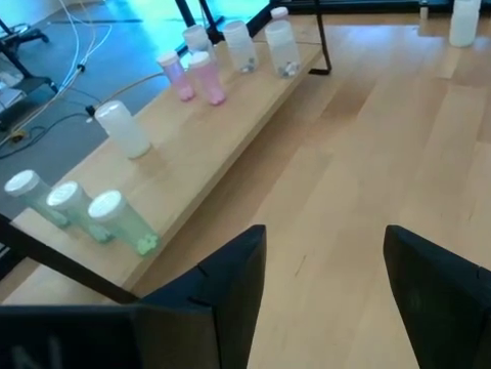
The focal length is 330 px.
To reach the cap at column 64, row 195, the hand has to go left.
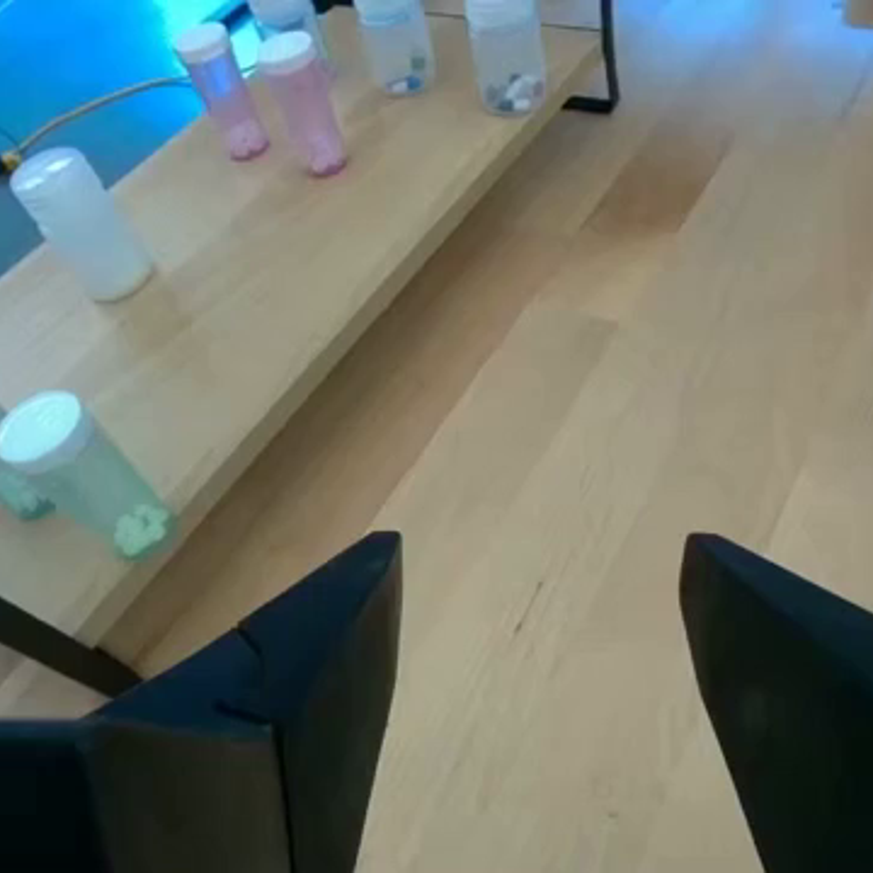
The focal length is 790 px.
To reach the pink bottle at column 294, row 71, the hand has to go left.
